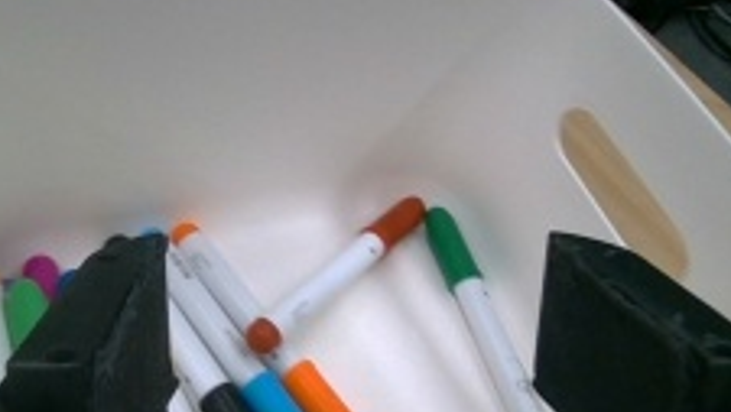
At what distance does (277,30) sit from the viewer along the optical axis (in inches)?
10.46

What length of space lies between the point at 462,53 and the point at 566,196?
0.08m

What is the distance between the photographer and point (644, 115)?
270mm

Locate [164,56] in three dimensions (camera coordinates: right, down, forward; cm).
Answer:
(-7.3, -5.4, 25.1)

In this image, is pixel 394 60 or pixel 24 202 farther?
pixel 394 60

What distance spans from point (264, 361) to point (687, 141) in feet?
0.60

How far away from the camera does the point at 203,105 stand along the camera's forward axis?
27.8cm

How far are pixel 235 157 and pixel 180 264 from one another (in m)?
0.05

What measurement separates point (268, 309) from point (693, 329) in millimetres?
253

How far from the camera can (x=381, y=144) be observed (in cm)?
34.7

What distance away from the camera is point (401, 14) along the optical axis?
0.935 ft

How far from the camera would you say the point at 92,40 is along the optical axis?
9.12 inches

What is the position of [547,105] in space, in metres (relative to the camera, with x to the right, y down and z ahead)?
(0.076, -0.042, 0.310)

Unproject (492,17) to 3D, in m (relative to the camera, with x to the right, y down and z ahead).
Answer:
(0.051, -0.078, 0.301)

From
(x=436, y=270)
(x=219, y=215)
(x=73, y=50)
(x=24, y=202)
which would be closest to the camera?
(x=73, y=50)

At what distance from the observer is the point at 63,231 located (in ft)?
0.97

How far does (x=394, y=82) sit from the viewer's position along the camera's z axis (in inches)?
12.46

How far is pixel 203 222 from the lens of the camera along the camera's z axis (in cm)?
32.9

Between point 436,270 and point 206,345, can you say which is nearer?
point 206,345

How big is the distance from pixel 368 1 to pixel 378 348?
15.3 cm

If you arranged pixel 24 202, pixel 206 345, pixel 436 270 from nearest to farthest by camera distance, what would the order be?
pixel 24 202 → pixel 206 345 → pixel 436 270

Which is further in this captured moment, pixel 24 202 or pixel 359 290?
pixel 359 290

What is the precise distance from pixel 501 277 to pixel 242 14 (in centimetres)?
18.0
